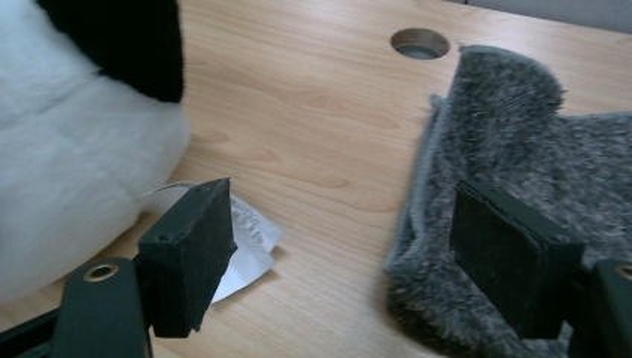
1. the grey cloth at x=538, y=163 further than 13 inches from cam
nope
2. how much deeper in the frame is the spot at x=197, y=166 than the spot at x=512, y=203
4.8 inches
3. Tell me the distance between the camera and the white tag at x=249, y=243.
6.3 inches
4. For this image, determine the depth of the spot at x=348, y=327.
5.6 inches
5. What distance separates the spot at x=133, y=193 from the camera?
6.1 inches
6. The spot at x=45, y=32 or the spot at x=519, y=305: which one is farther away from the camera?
the spot at x=45, y=32
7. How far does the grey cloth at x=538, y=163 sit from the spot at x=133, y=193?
8.2 inches
